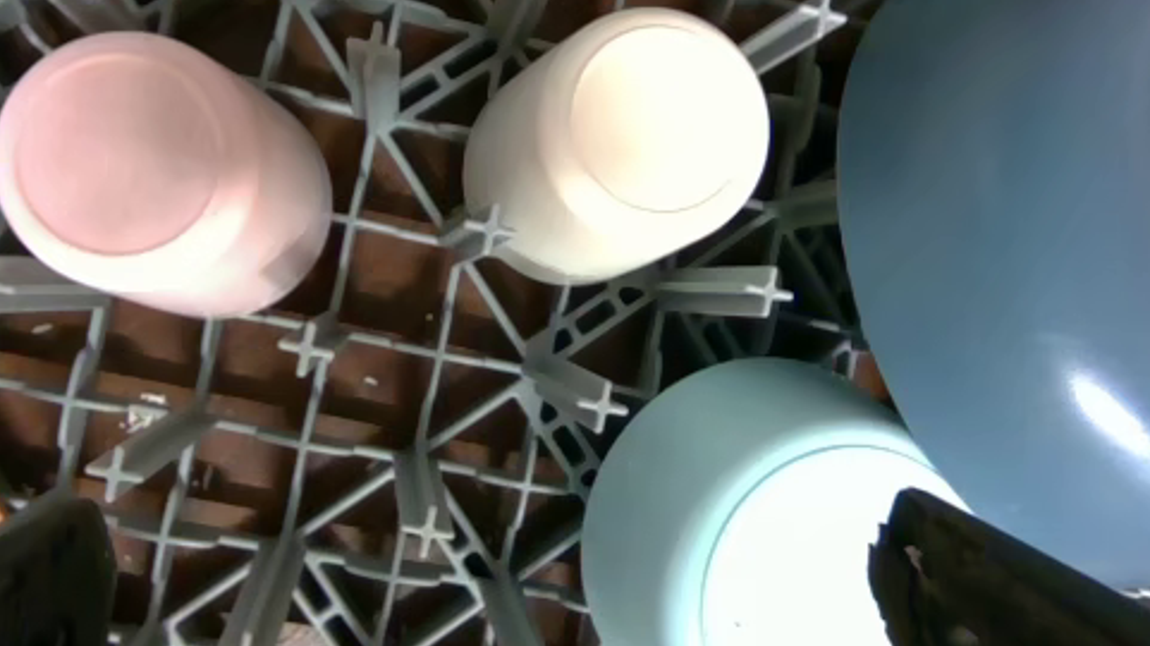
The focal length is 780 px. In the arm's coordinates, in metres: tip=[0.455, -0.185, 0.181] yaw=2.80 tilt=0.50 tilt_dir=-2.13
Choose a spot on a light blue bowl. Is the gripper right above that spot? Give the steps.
Light blue bowl: at (1048, 116)
Where the gripper would land: (422, 412)
Error right in the image ≈ 0.145 m
Error up in the image ≈ 0.081 m
Image right, in the arm's axes = (cos(yaw), sin(yaw)) = (cos(2.80), sin(2.80)) = (-0.942, 0.335)
Image up, in the arm's axes = (-sin(yaw), cos(yaw)) = (-0.335, -0.942)
Move = error right · image right + error up · image up = 0.145 · (-0.942, 0.335) + 0.081 · (-0.335, -0.942) = (-0.164, -0.028) m
Target = tip + move = (0.455, -0.185) + (-0.164, -0.028) = (0.291, -0.213) m
Length of the move = √((-0.164)² + (-0.028)²) = 0.166 m
Lined up (within 0.02 m)? 0.166 ≥ 0.02, so no
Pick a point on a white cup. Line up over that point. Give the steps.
White cup: at (618, 147)
Where the gripper would land: (422, 412)
Error right in the image ≈ 0.039 m
Error up in the image ≈ 0.070 m
Image right, in the arm's axes = (cos(yaw), sin(yaw)) = (cos(2.80), sin(2.80)) = (-0.942, 0.335)
Image up, in the arm's axes = (-sin(yaw), cos(yaw)) = (-0.335, -0.942)
Move = error right · image right + error up · image up = 0.039 · (-0.942, 0.335) + 0.070 · (-0.335, -0.942) = (-0.060, -0.053) m
Target = tip + move = (0.455, -0.185) + (-0.060, -0.053) = (0.395, -0.238) m
Length of the move = √((-0.060)² + (-0.053)²) = 0.080 m
Lined up before the move (within 0.02 m)? 0.080 ≥ 0.02, so no
